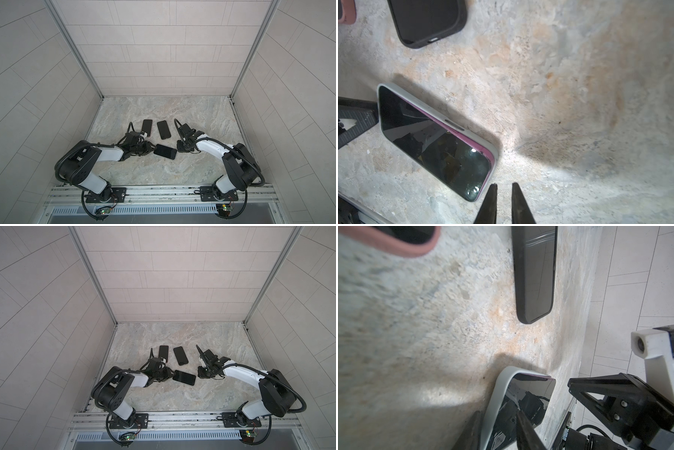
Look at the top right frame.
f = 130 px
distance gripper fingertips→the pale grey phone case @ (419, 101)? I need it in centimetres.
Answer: 11.3 cm
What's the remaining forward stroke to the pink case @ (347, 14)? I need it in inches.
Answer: 4.6 in
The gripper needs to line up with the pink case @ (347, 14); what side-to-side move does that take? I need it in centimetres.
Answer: Left: 16.6 cm
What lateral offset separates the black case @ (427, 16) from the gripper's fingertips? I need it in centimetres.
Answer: Left: 6.1 cm
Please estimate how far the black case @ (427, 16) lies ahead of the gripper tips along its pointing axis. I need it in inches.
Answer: 2.9 in
